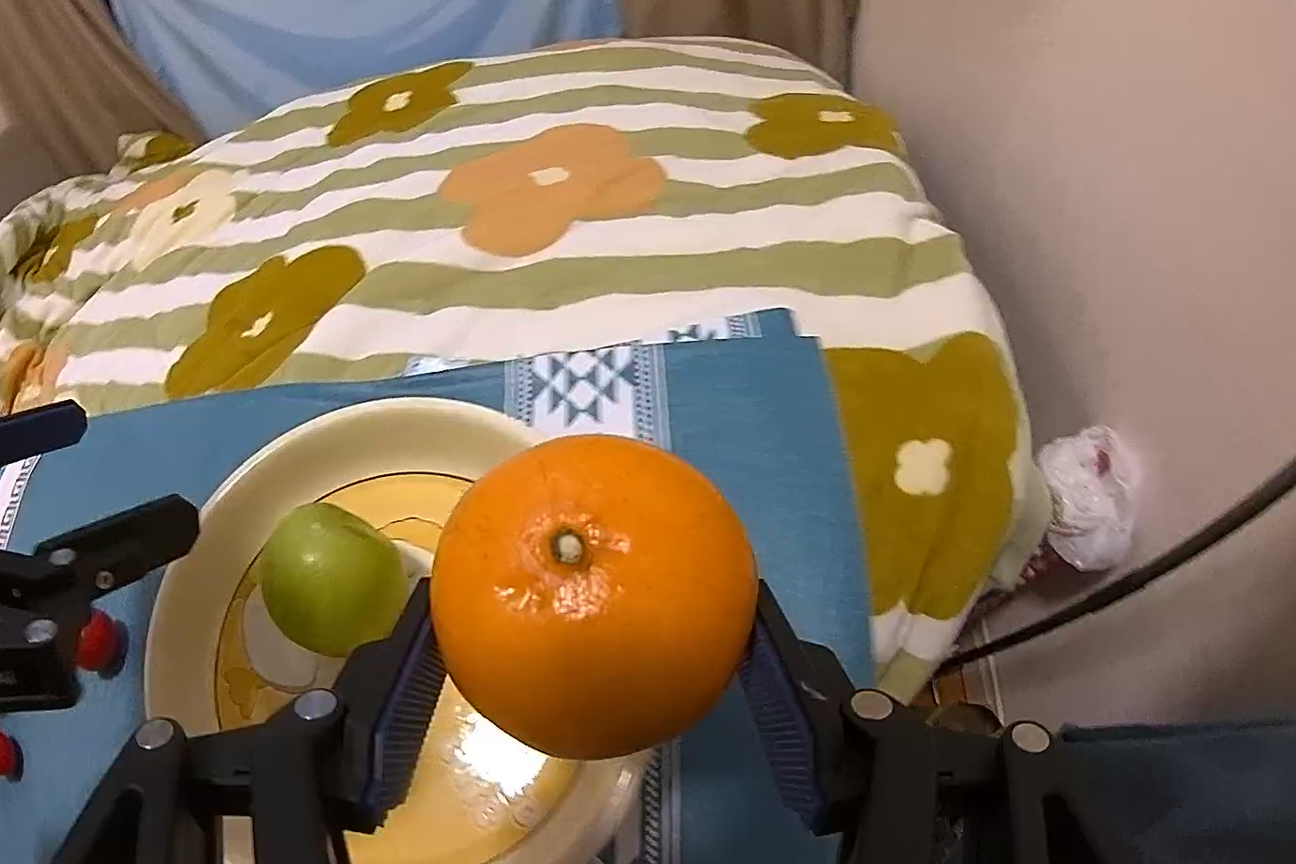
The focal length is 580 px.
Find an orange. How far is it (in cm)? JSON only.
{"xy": [594, 580], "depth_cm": 8.4}
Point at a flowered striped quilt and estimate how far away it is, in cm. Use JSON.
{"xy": [589, 194], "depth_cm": 64.3}
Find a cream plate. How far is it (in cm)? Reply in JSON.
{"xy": [495, 826], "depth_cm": 15.7}
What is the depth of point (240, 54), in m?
1.033
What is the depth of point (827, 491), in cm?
20.6
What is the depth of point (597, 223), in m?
0.616
